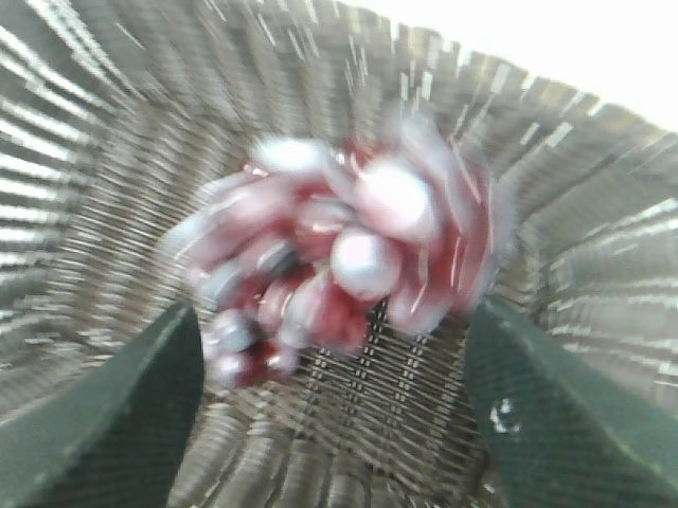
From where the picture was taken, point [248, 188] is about twenty-two centimetres away.
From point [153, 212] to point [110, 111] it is six centimetres.
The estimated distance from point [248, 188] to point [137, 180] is nine centimetres.
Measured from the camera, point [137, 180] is twenty-eight centimetres away.
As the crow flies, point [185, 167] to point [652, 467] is twenty-five centimetres.
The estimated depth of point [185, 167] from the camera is twenty-seven centimetres.
